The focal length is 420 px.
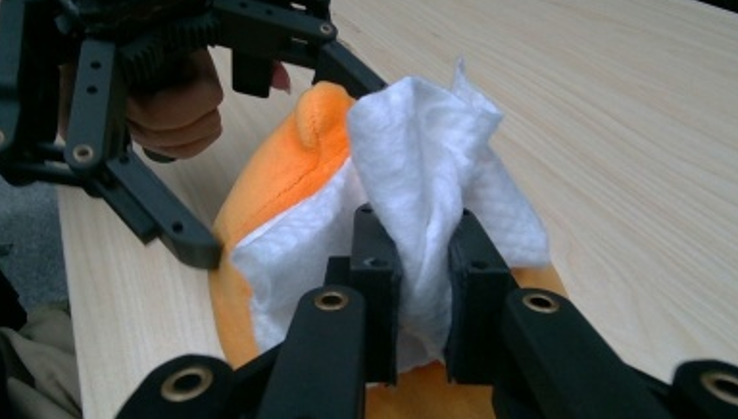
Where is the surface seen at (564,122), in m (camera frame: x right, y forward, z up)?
(0.143, 0.305, 0.064)

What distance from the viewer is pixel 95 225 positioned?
263mm

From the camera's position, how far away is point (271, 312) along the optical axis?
9.7 cm

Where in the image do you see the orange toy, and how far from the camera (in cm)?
(293,179), 11.2 cm

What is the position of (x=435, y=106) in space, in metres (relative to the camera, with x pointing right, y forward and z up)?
(0.015, 0.095, 0.024)

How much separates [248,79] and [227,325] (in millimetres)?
129

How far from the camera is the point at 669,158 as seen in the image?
10.76 inches

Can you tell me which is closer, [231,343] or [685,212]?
[231,343]

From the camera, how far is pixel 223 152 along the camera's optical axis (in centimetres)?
30.5

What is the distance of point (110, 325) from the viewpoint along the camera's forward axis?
216 millimetres

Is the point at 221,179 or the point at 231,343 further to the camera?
the point at 221,179

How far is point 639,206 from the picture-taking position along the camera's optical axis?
24.8cm

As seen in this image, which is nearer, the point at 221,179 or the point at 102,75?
the point at 102,75

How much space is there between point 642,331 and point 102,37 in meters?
0.26

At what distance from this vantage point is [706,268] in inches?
8.59

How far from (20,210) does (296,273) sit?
1.48 meters

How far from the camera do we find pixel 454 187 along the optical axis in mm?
92

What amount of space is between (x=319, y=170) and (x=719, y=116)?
332mm
